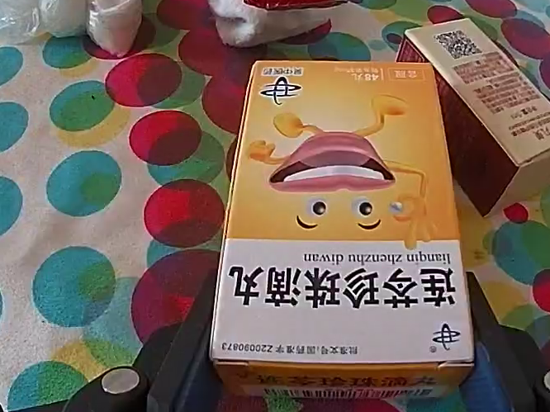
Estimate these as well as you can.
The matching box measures 51 millimetres across.
